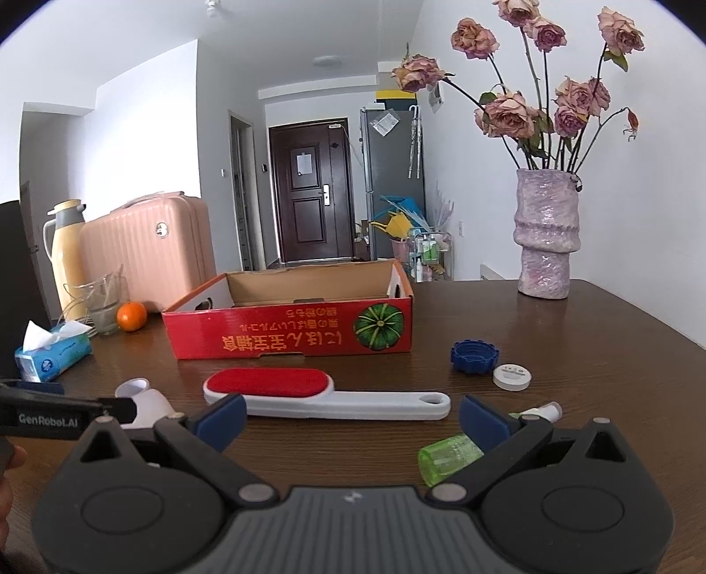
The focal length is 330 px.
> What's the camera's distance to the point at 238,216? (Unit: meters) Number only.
3.510
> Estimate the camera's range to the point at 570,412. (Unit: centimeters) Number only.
25.0
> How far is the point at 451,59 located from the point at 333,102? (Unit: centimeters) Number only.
316.8
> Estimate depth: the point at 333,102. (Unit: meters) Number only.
3.984
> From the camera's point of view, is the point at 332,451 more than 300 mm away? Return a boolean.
False
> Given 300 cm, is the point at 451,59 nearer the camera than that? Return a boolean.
True
